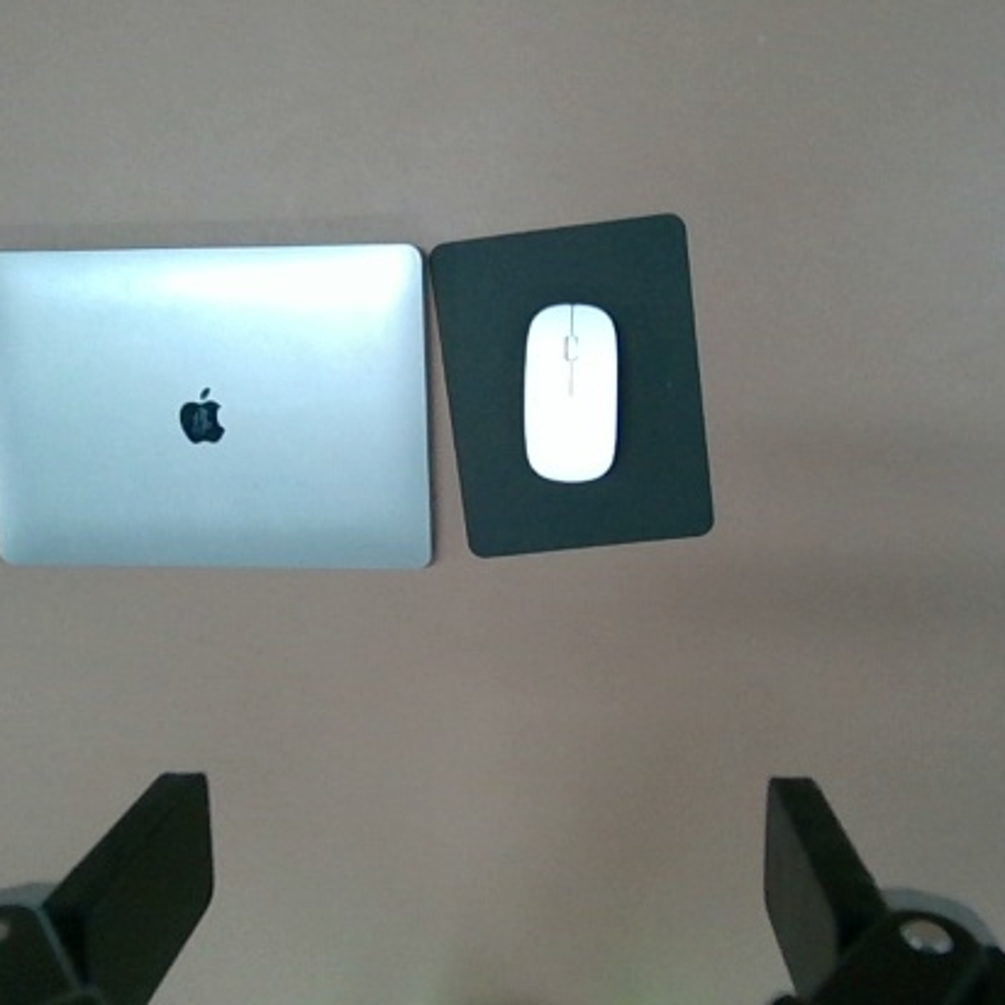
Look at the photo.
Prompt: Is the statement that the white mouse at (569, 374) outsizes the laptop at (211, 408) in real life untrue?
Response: Yes

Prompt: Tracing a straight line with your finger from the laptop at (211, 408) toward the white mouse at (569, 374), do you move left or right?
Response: Right

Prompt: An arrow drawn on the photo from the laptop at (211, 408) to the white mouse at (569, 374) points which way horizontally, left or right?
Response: Right

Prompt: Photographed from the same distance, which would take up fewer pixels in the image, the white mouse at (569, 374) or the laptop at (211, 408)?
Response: The white mouse

